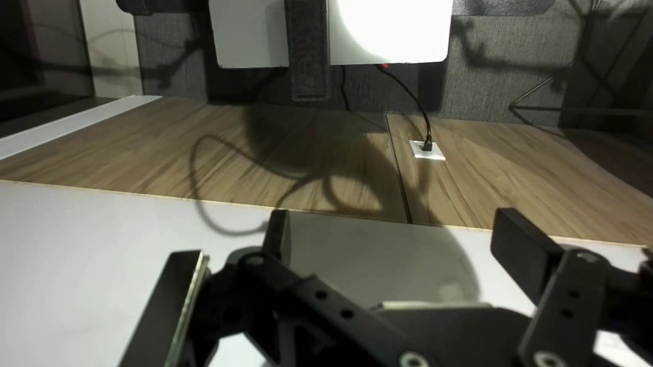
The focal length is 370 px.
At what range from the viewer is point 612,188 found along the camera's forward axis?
36.81 inches

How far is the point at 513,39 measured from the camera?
4.446 ft

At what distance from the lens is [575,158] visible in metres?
1.13

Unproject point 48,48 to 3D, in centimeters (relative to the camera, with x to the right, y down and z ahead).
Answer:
(-107.4, -52.6, 144.8)

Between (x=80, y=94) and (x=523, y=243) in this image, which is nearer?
(x=523, y=243)

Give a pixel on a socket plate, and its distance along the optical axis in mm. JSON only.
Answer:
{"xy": [427, 150], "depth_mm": 1102}

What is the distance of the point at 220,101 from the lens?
59.98 inches

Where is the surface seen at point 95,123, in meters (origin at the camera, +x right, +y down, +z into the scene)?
(-0.713, -0.188, 1.156)

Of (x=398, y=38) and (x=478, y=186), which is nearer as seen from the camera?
(x=398, y=38)

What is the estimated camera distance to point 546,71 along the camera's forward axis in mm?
1399

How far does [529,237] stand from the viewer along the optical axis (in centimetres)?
13.3

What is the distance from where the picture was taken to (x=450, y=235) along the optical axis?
68.1 centimetres

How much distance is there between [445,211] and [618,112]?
116.7 centimetres

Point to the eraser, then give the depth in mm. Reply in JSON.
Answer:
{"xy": [308, 51], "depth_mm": 457}

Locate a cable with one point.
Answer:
(416, 96)

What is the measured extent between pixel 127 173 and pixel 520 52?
1355 mm

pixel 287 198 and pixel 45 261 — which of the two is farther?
pixel 287 198

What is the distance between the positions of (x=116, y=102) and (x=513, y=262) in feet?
5.21

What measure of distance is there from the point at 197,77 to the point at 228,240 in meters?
1.09

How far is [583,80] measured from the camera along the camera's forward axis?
1.41m
